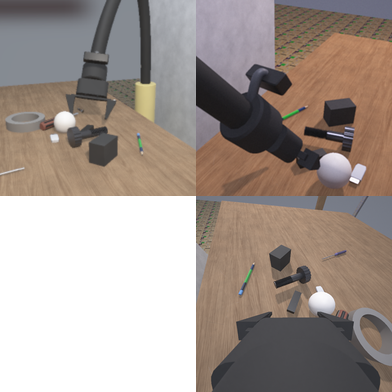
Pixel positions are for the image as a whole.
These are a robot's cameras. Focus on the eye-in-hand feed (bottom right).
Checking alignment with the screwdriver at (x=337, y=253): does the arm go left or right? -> right
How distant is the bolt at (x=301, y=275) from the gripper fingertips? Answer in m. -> 0.104
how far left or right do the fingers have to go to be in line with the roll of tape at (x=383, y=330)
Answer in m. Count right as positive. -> +0.213
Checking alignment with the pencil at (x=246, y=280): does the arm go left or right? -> left
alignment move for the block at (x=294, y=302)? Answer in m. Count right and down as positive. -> [-0.001, -0.012]
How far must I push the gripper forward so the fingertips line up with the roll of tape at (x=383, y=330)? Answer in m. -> 0.027
